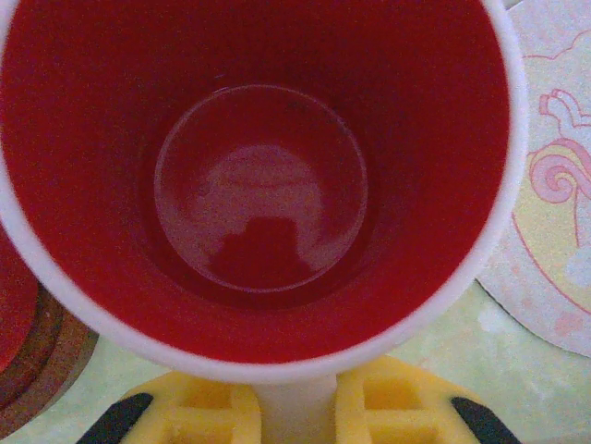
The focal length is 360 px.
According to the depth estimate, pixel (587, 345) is 15.6 centimeters from the camera.
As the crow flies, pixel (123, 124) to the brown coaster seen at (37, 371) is 10.3 centimeters.
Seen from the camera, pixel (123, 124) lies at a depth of 9.2 centimeters.
